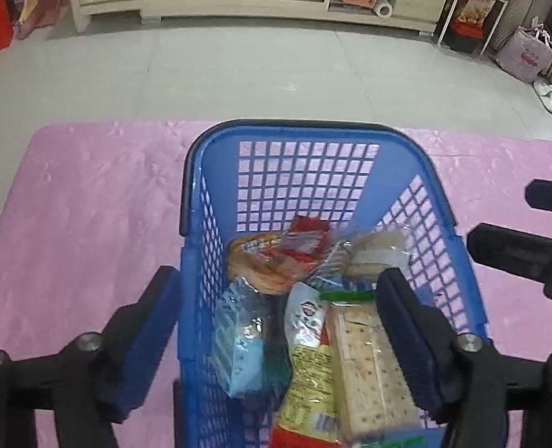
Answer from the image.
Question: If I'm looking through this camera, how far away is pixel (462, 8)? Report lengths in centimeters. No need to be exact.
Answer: Depth: 124cm.

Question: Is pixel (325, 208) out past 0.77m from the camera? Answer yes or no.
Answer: no

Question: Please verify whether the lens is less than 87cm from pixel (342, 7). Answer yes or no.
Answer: no

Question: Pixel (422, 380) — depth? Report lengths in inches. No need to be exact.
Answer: It's about 3in away.

